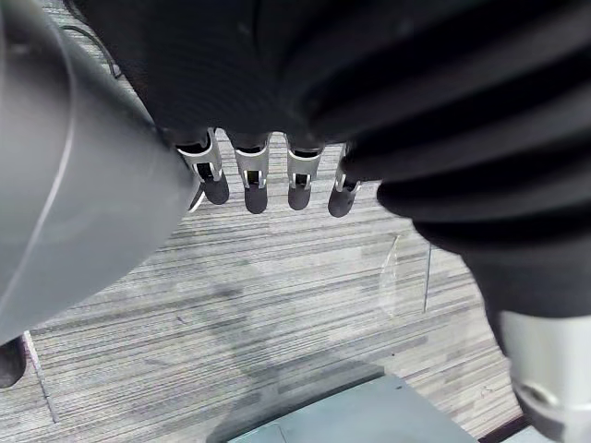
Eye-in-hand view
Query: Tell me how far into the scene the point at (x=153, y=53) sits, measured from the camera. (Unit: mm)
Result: Estimated at 66 millimetres.
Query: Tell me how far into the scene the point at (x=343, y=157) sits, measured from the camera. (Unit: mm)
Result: Estimated at 86 millimetres.
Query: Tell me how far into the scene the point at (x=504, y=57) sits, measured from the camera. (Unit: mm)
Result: Estimated at 46 millimetres.
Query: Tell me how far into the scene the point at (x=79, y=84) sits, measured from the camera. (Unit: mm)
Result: Estimated at 66 millimetres.
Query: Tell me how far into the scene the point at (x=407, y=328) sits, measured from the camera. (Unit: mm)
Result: Estimated at 822 millimetres.
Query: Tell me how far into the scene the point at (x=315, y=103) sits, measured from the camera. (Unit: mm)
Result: Estimated at 67 millimetres.
